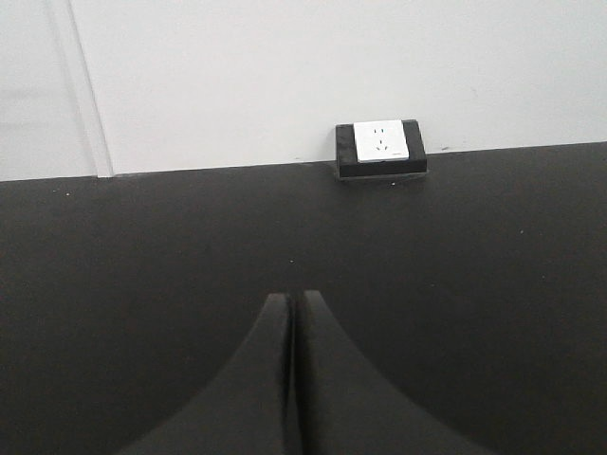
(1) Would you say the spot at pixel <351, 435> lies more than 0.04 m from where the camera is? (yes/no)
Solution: yes
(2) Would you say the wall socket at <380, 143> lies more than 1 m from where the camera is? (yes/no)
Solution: no
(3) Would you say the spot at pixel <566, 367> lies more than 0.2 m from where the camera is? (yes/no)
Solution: yes
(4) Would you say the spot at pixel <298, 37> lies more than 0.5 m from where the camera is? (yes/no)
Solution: yes
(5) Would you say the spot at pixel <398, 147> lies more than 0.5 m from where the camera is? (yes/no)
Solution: yes
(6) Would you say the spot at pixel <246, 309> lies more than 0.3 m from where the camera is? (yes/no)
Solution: yes
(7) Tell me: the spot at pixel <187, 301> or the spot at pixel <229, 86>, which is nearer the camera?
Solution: spot at pixel <187, 301>
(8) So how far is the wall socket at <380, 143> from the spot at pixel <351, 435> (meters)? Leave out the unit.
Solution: 0.761
